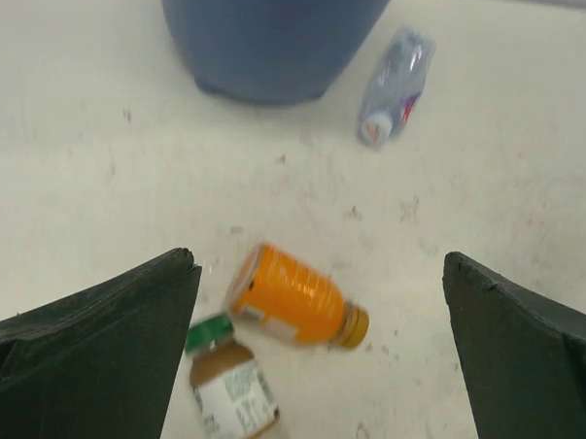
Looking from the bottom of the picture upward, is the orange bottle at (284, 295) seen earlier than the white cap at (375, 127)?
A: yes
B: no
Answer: A: yes
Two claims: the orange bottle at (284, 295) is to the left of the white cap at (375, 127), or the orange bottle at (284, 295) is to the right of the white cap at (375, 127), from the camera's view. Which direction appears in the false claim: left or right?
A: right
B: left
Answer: A: right
